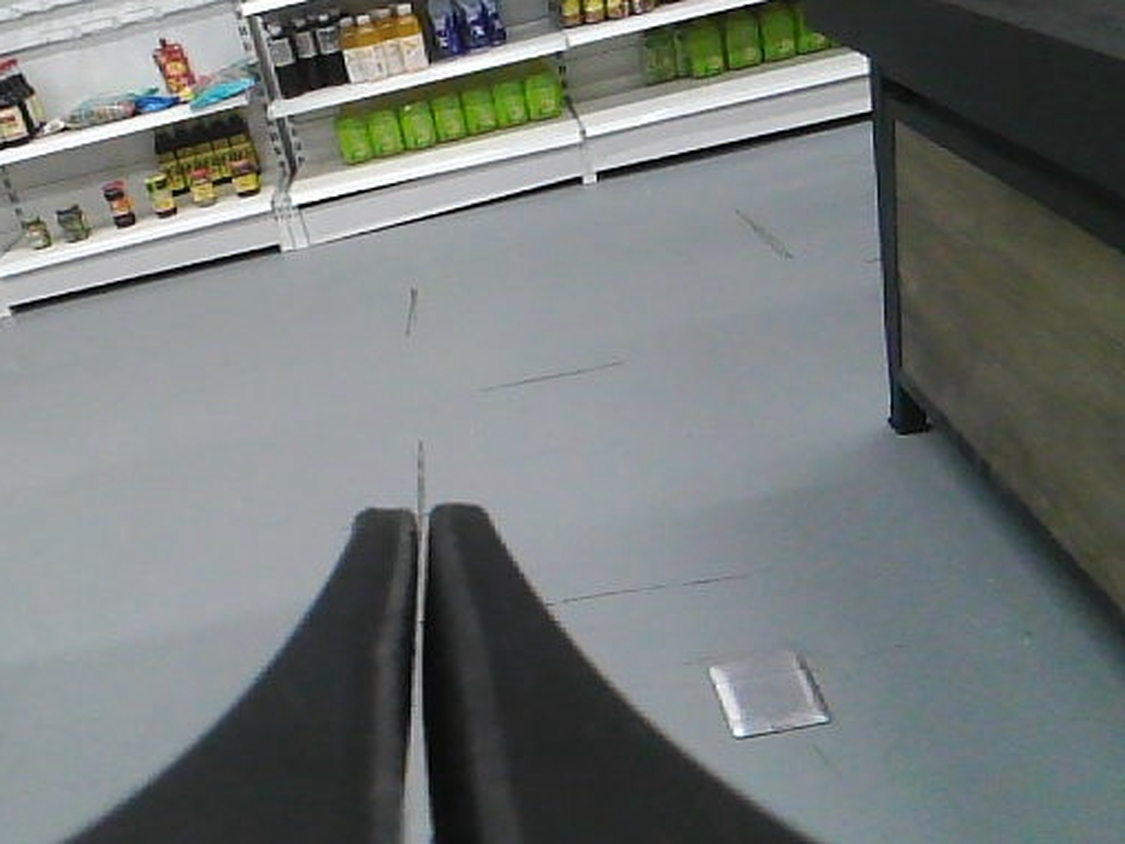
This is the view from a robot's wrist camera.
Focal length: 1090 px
**Question:** I need the width of the small metal floor plate seen at column 768, row 692. I need it in millimeters. Answer in JSON.
**Answer:** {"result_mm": 116}

**Question:** Which is farther out, the black display tray seen at column 989, row 16 or the small metal floor plate seen at column 768, row 692? Answer in JSON.
**Answer:** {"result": "small metal floor plate"}

